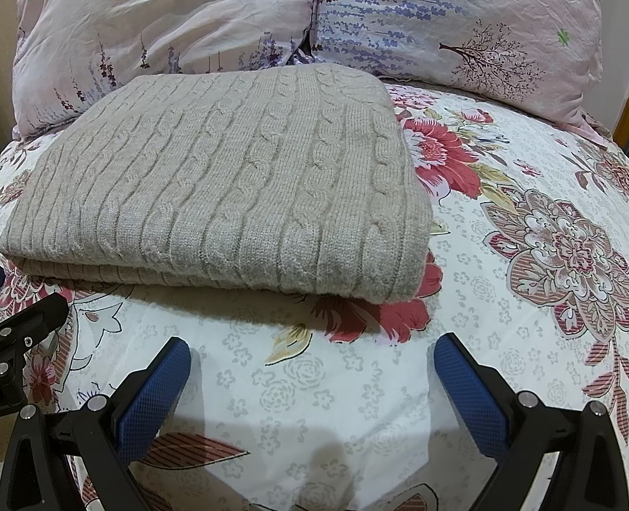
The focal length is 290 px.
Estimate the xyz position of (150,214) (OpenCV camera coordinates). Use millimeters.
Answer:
(-60, -15, 95)

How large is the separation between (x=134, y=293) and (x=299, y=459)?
0.102 metres

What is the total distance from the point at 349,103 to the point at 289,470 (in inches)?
6.64

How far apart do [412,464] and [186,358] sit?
8.8 centimetres

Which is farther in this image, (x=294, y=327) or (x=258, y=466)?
(x=294, y=327)

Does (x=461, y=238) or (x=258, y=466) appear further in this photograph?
(x=461, y=238)

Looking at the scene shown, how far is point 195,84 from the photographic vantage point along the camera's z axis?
16.5 centimetres

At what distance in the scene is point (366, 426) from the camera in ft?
0.287

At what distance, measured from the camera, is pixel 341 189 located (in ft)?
0.331

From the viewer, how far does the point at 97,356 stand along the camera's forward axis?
0.098 metres

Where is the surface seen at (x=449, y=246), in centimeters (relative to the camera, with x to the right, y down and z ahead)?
(6.9, -0.5, 13.9)

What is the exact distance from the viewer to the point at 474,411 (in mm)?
71

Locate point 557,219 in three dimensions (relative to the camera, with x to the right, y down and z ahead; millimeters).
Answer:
(173, -26, 155)

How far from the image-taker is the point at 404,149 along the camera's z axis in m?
0.116

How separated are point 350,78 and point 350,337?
162 millimetres

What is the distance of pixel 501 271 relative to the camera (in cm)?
12.9

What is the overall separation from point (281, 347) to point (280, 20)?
1.024ft

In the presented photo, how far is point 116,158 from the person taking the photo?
4.49 inches

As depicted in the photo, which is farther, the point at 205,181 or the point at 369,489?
the point at 205,181

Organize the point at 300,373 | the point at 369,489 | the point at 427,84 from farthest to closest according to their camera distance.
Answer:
1. the point at 427,84
2. the point at 300,373
3. the point at 369,489

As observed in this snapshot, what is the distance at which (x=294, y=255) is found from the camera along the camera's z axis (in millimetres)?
87

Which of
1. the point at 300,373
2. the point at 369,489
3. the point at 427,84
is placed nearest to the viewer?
the point at 369,489

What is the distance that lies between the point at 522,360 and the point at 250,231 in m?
0.124
